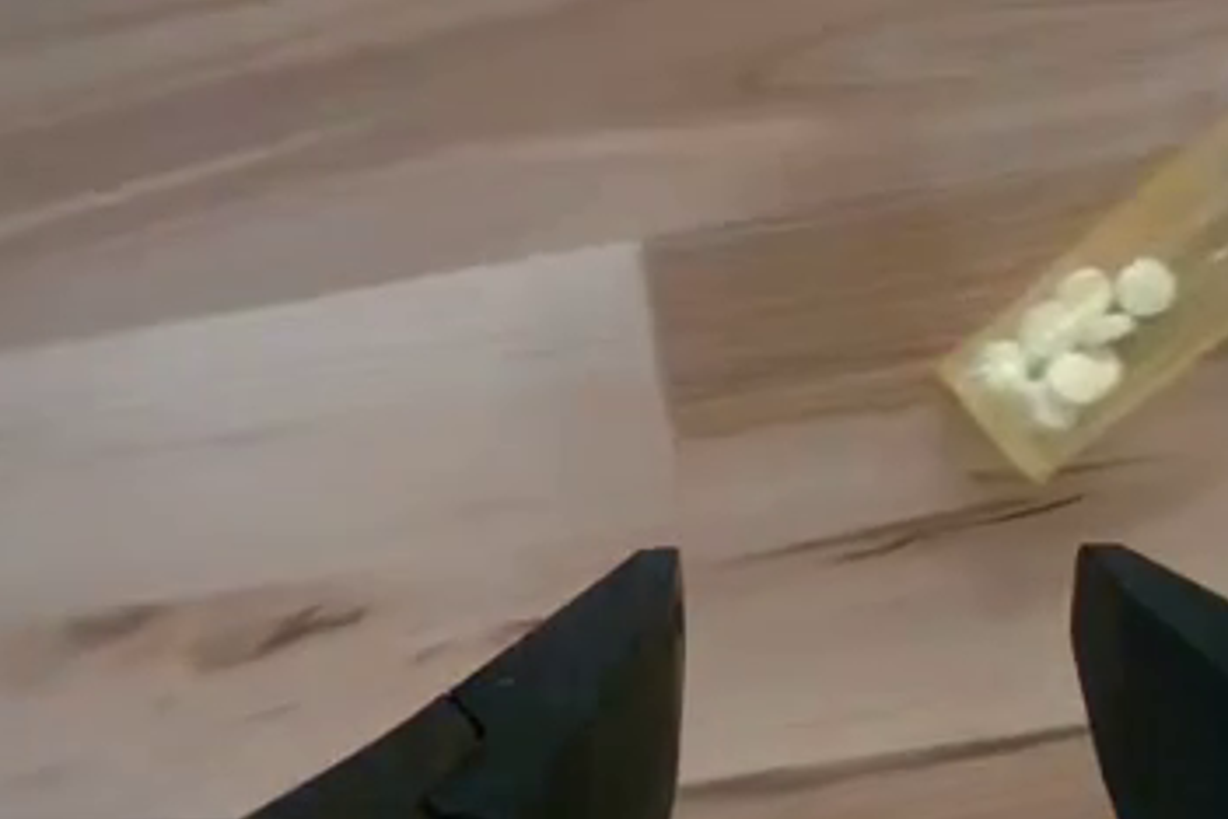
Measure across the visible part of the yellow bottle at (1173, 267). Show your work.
True span ≈ 2.5 cm
Edges: (1123, 200), (1225, 337)
Span in pixels = sqrt((1225 - 1123)^2 + (337 - 200)^2) = 171 px
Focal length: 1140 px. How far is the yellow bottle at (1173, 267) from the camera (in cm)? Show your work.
Distance from the camera = focal length * true span / span in pixels = 1140 * 2.5 / 171 = 16.7 cm
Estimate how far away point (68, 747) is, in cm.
18.9
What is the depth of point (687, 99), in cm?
17.0
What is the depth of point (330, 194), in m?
0.174
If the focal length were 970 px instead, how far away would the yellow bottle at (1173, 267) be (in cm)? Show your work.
Distance from the camera = focal length * true span / span in pixels = 970 * 2.5 / 171 = 14.2 cm
